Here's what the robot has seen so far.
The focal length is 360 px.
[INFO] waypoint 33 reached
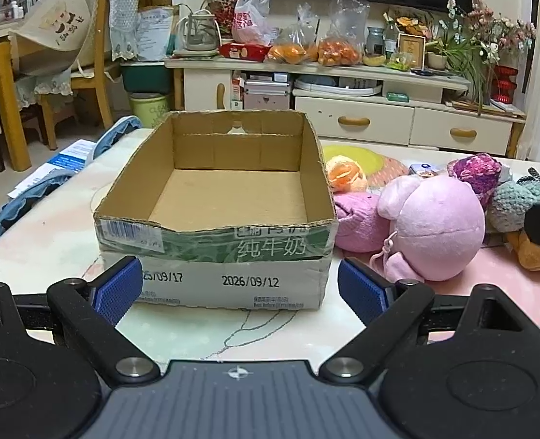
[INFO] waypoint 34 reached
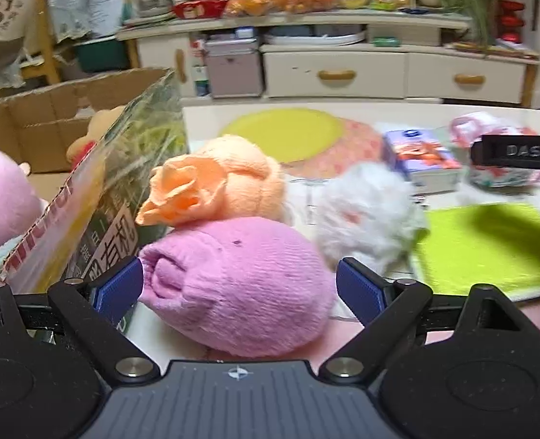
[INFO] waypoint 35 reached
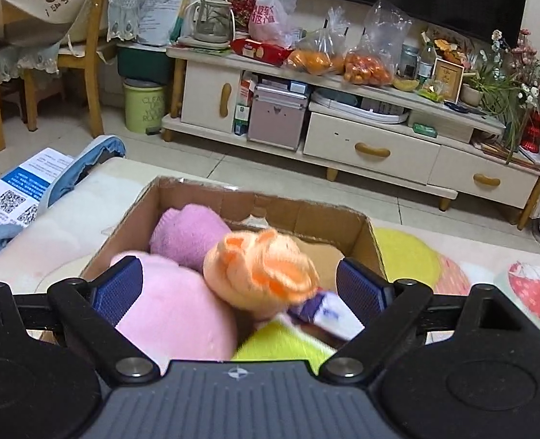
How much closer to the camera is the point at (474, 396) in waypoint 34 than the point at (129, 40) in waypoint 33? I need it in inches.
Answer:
48.5
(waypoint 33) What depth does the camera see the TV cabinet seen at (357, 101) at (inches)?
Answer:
50.9
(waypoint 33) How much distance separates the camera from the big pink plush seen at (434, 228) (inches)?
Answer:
11.4
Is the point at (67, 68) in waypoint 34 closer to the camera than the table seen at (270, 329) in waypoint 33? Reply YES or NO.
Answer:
NO
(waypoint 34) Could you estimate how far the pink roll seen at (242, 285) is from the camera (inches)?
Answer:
6.2
